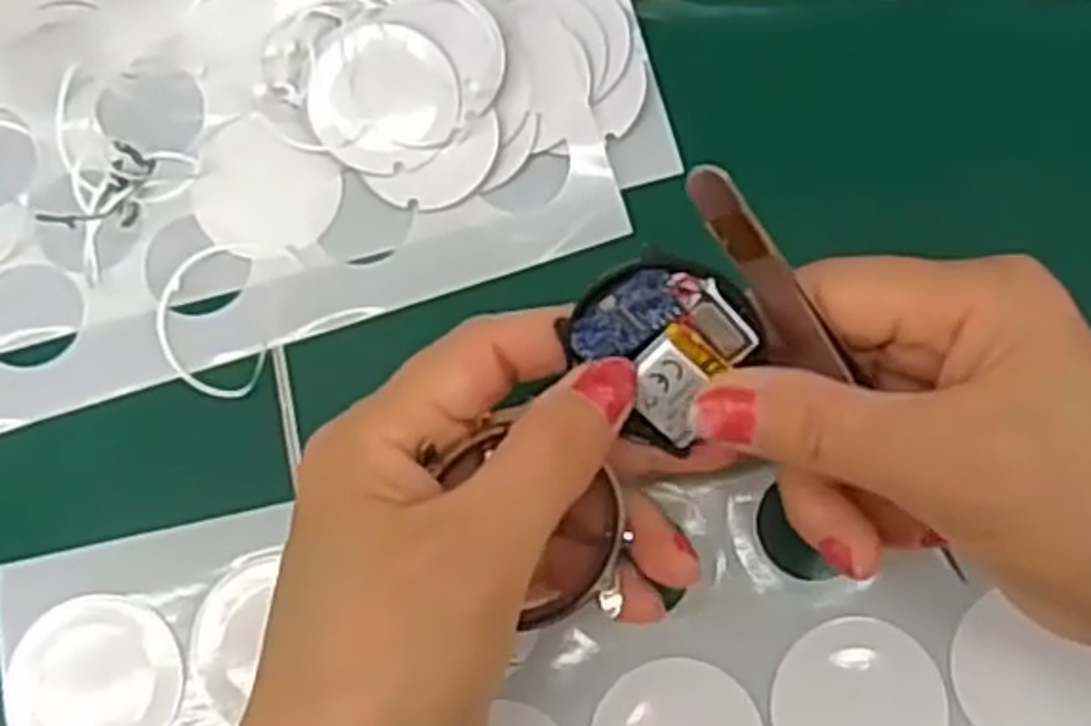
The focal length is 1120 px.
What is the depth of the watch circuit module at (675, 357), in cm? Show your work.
Endpoints: (741, 289), (625, 437)
Physical size: about 4.0 cm
Size in the image = sqrt((741 - 625)^2 + (437 - 289)^2) = 188 px
Depth = focal length * physical size / size in the image = 1120 * 4.0 / 188 = 23.8 cm
